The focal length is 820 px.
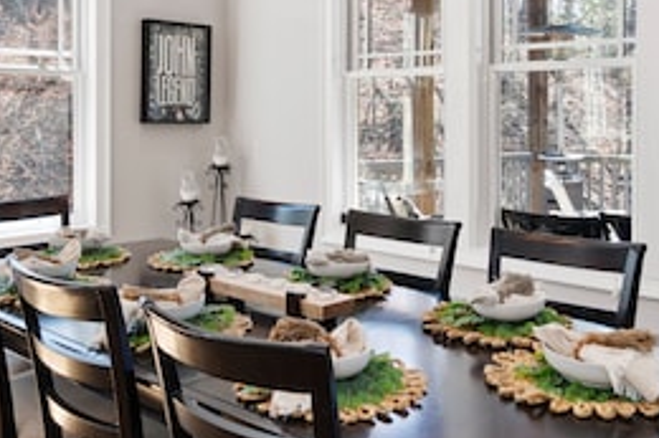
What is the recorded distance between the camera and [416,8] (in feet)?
14.2

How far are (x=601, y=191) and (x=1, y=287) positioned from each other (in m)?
2.55

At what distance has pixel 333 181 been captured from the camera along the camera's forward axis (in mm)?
4715

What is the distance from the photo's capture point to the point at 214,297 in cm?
252

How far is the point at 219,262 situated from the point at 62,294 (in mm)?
1102

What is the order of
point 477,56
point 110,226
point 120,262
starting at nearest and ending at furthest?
point 120,262, point 477,56, point 110,226

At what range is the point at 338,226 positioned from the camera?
4.73m

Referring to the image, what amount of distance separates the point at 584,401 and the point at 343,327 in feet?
1.70

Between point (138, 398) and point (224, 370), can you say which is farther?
point (138, 398)

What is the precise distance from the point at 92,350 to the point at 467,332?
908 mm

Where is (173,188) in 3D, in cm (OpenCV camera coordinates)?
(-97, -20, 510)

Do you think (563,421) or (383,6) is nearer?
(563,421)

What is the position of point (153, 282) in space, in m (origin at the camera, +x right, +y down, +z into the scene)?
(-0.57, 0.19, 2.68)

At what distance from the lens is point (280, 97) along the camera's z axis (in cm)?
494

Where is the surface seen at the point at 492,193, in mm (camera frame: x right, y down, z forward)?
(814, -140, 4108)

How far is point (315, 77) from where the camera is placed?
4711 mm

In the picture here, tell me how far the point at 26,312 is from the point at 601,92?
2684 millimetres

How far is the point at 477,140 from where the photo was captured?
4037mm

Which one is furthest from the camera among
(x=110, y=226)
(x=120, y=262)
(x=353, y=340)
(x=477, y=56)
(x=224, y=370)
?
(x=110, y=226)

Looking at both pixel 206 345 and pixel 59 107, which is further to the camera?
pixel 59 107

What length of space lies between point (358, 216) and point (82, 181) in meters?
2.23

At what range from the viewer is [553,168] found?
3.91m

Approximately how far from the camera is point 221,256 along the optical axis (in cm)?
295
